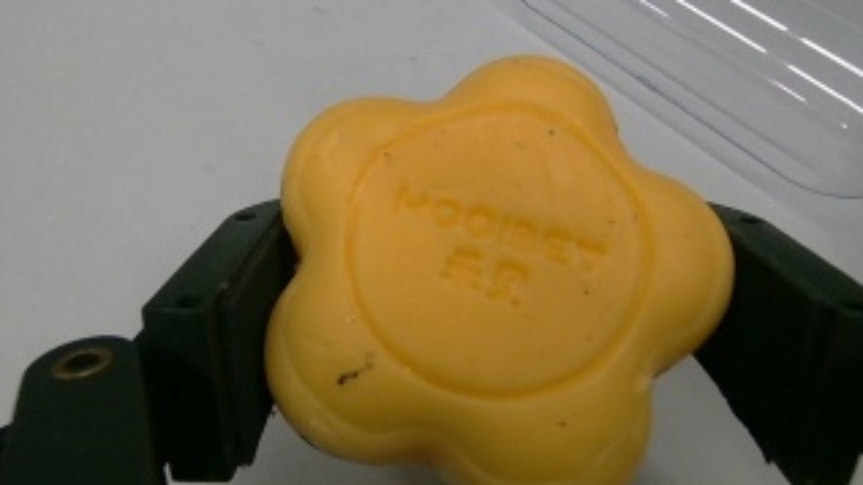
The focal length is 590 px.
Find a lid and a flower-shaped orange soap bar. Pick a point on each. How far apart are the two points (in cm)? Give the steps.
Lid: pixel (796, 12), depth ~ 18.6 cm
Flower-shaped orange soap bar: pixel (513, 282), depth ~ 6.4 cm
Difference across the image ~ 12.8 cm
Depth difference = 18.6 - 6.4 = 12.2 cm
Distance = sqrt(difference across the image**2 + depth difference**2) = sqrt(12.8**2 + 12.2**2) = 17.7 cm
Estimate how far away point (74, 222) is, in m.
0.148
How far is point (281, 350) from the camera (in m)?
0.067
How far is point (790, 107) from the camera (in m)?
0.167
